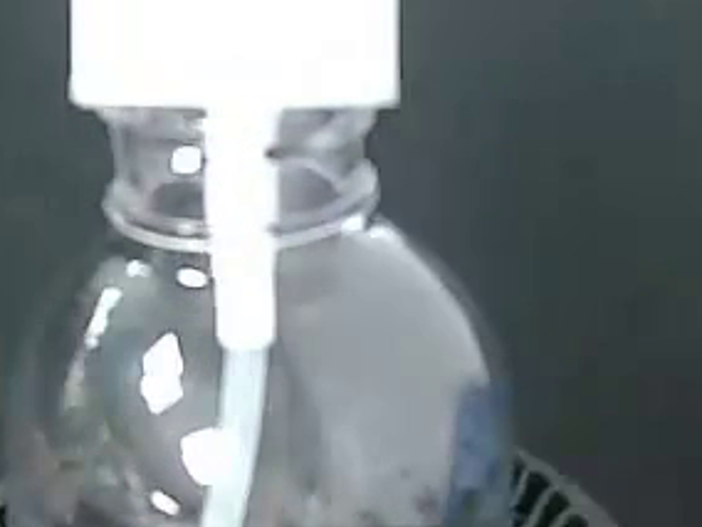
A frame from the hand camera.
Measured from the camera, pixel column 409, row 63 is 0.279 m away.
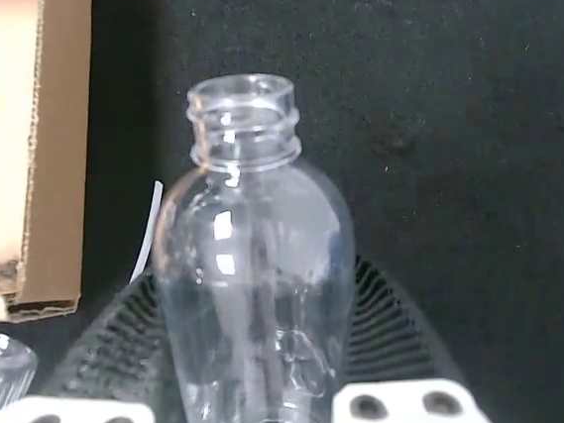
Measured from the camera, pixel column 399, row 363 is 0.113 m away.
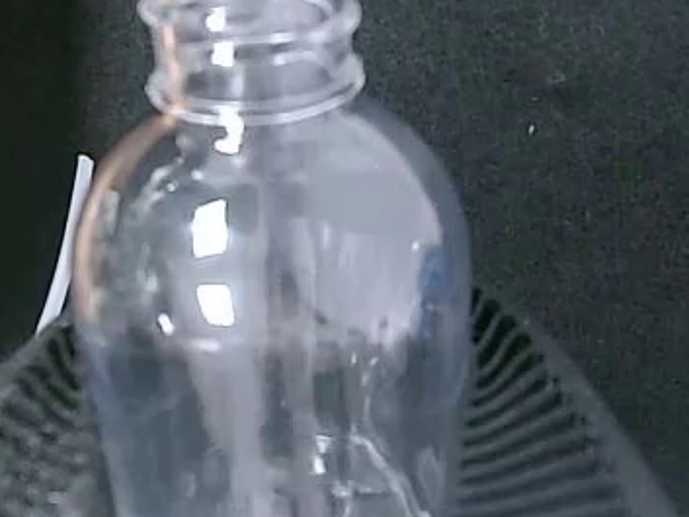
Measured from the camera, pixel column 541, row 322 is 0.182 m away.
